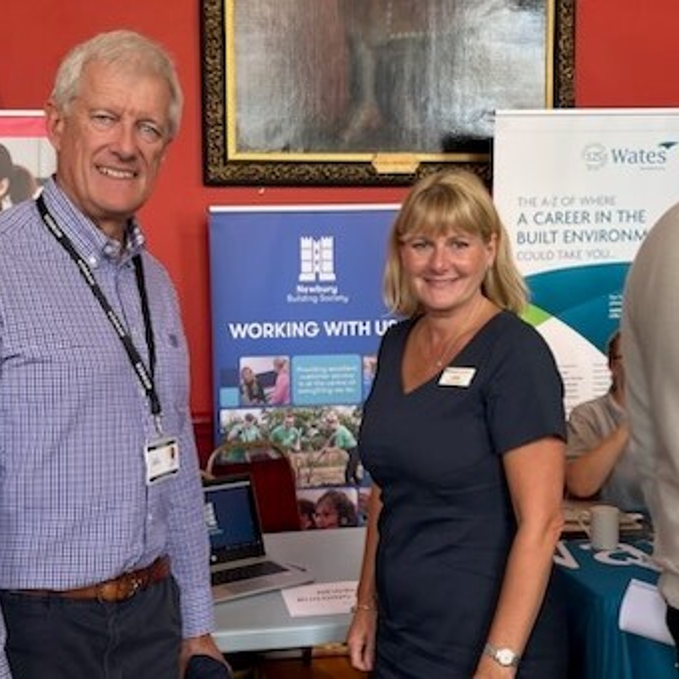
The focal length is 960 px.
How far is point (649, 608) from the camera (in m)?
1.738
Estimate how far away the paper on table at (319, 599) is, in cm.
203.7
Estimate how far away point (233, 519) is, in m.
2.176
